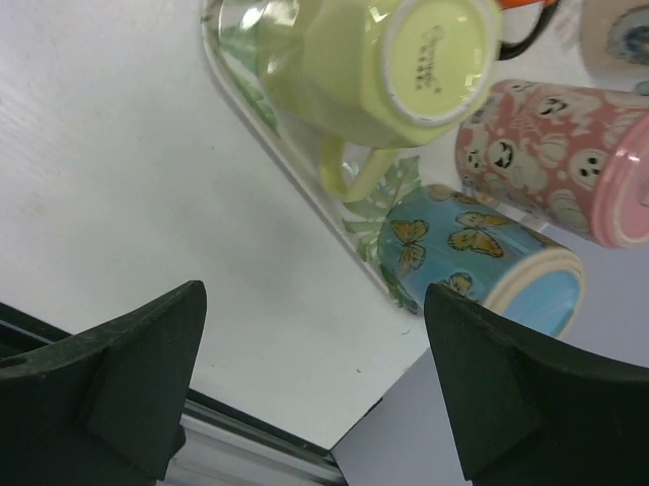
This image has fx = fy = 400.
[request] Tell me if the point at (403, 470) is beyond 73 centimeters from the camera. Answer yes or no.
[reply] no
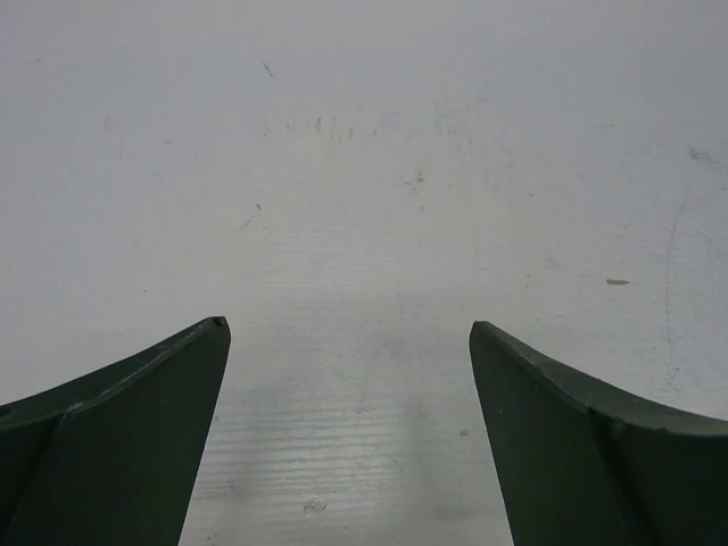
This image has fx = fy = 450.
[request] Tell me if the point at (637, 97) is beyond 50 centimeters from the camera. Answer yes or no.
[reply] no
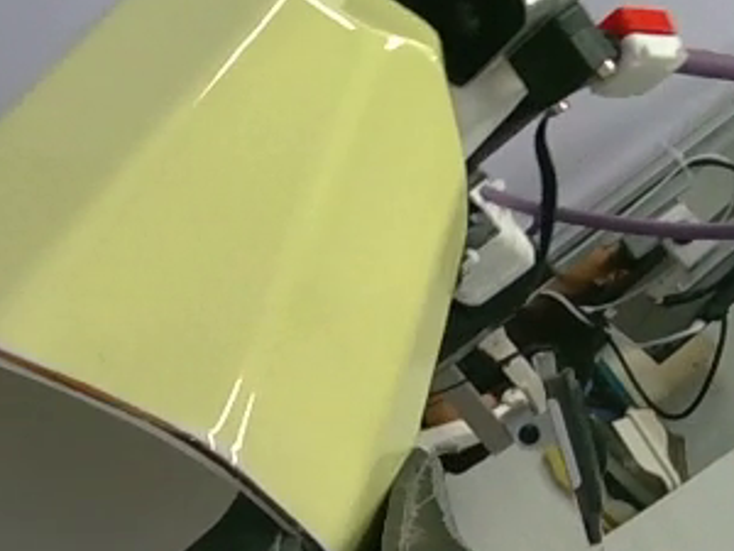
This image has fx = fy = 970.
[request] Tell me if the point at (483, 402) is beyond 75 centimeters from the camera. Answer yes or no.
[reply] yes
